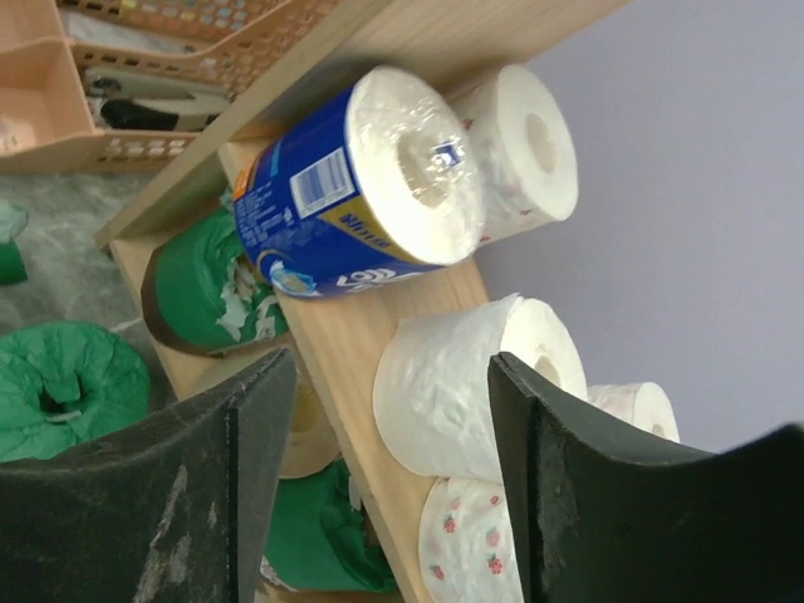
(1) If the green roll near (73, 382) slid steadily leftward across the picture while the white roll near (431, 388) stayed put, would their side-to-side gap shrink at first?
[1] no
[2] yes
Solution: [1]
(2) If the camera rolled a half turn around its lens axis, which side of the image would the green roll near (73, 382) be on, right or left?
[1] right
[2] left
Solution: [1]
